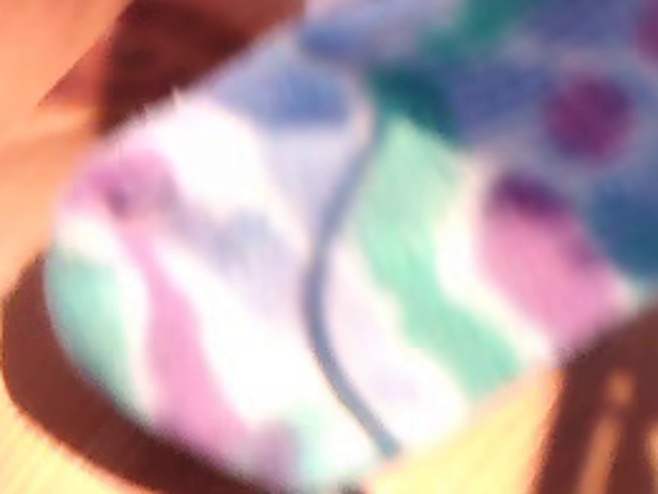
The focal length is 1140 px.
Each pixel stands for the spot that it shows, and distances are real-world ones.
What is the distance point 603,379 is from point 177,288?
9.5cm

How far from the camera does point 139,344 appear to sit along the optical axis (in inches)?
6.91

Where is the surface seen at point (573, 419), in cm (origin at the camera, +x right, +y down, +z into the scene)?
(4.9, 3.4, 22.4)

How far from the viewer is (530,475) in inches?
8.58

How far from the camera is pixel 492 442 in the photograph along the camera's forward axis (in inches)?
8.59

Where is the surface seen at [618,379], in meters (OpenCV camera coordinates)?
(0.059, 0.027, 0.229)

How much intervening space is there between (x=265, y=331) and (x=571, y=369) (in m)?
0.074

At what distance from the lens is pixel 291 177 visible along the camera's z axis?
0.186m

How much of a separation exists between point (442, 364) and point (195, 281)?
0.044m

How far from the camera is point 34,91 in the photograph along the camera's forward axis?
218 millimetres

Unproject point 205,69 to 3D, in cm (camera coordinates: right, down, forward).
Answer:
(-2.4, -3.5, 22.9)

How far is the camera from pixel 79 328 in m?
0.174

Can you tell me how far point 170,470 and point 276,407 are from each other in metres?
0.031

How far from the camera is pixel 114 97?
0.729 ft

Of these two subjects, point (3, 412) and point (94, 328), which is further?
point (3, 412)

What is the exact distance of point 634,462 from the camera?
22.4 cm

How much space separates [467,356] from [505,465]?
0.120 feet

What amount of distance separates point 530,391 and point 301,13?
90mm

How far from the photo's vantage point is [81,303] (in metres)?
0.174
